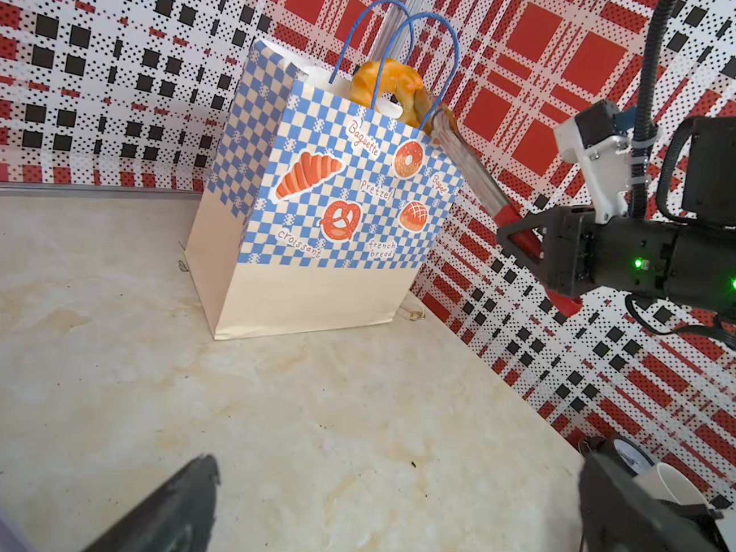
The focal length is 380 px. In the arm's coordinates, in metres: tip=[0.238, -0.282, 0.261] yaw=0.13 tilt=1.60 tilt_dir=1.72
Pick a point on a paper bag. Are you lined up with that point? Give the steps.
Paper bag: at (317, 221)
Spot straight below the gripper: below the image
Gap right in the image ≈ -0.049 m
Gap up in the image ≈ 0.329 m
Image right, in the arm's axes = (cos(yaw), sin(yaw)) = (cos(0.13), sin(0.13)) = (0.992, 0.130)
Image up, in the arm's axes = (-sin(yaw), cos(yaw)) = (-0.130, 0.992)
Move = gap right × image right + gap up × image up = -0.049 × (0.992, 0.130) + 0.329 × (-0.130, 0.992) = (-0.091, 0.320) m
Target = tip + move = (0.238, -0.282) + (-0.091, 0.320) = (0.147, 0.038) m
Length of the move = √((-0.091)² + 0.320²) = 0.333 m
Lined up (within 0.02 m)? 0.333 ≥ 0.02, so no
